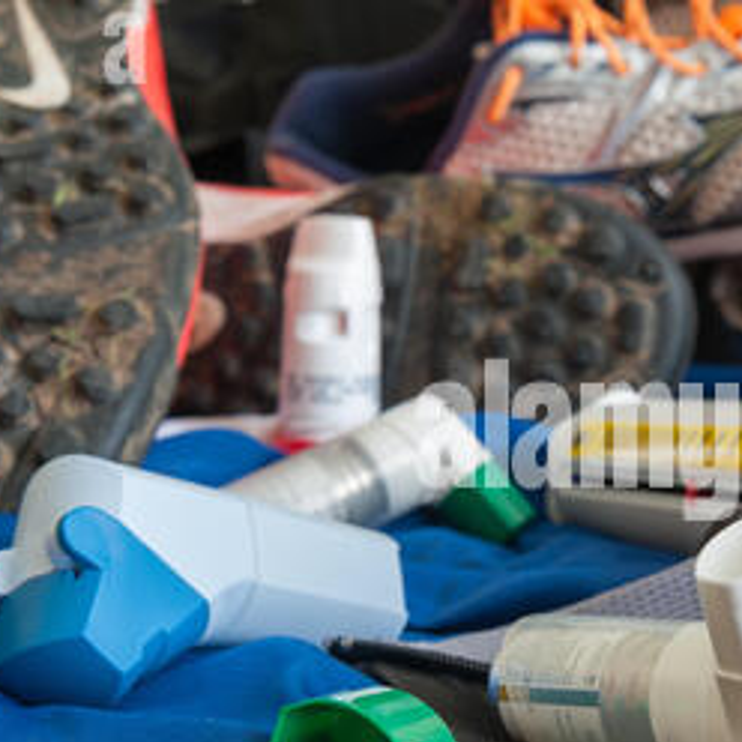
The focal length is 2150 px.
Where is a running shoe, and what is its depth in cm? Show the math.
Position in the image: (450, 291)
Opposite edges: (204, 297), (689, 291)
Size in pixels = √((689 - 204)² + (297 - 291)²) = 485 px
True size ≈ 13.8 cm
Distance = focal length · true size / size in pixels = 2150 · 13.8 / 485 = 61.2 cm
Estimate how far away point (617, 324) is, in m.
0.595
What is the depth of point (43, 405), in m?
0.506
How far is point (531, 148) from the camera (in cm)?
69.4
